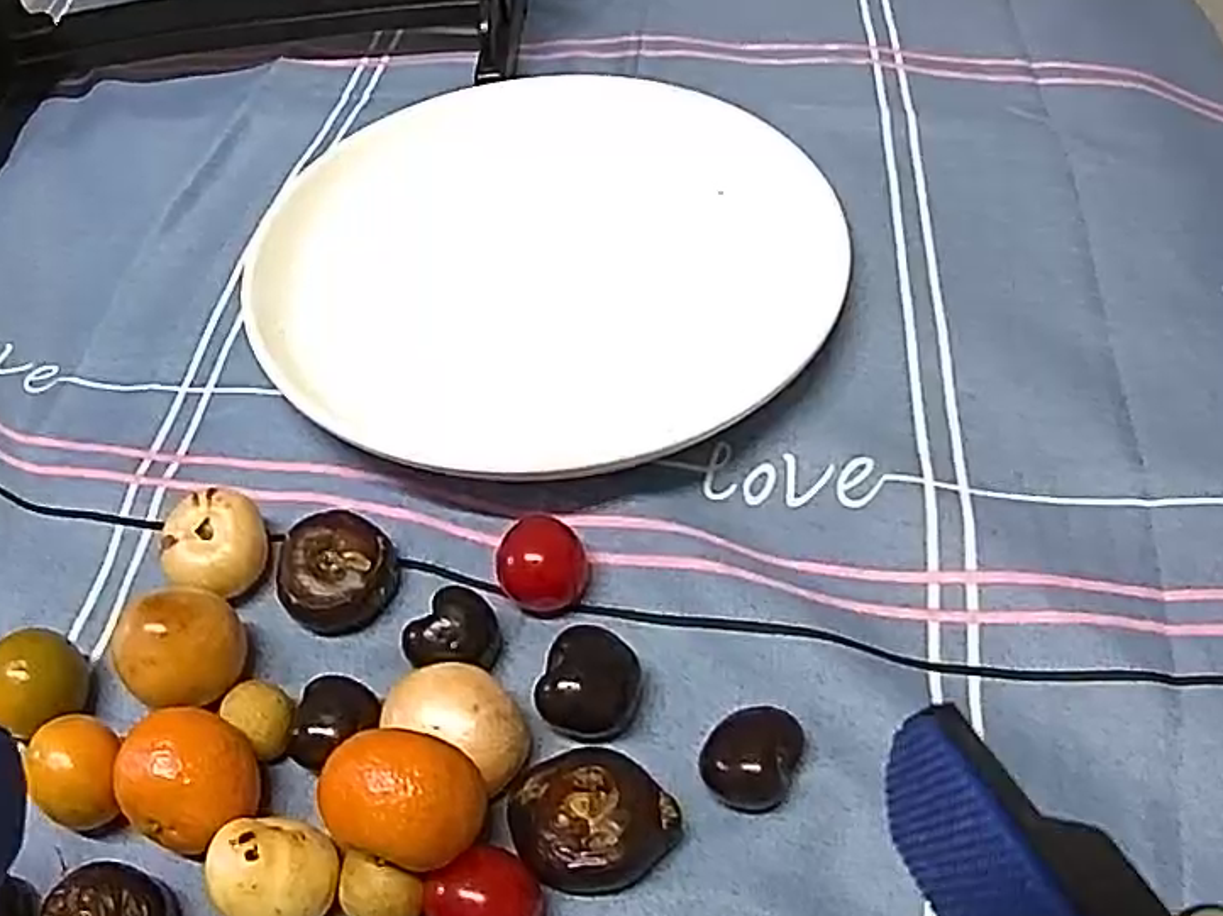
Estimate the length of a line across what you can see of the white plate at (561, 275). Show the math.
Real size ≈ 25.4 cm
Edges: (242, 300), (848, 254)
Size in the image = sqrt((848 - 242)^2 + (300 - 254)^2) = 608 px
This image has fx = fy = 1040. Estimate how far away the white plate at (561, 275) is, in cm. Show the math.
Distance = focal length * real size / size in the image = 1040 * 25.4 / 608 = 43.4 cm
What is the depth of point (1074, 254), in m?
0.399
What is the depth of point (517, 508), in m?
0.379
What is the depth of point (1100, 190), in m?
0.419
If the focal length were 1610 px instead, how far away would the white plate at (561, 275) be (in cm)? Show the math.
Distance = focal length * real size / size in the image = 1610 * 25.4 / 608 = 67.3 cm
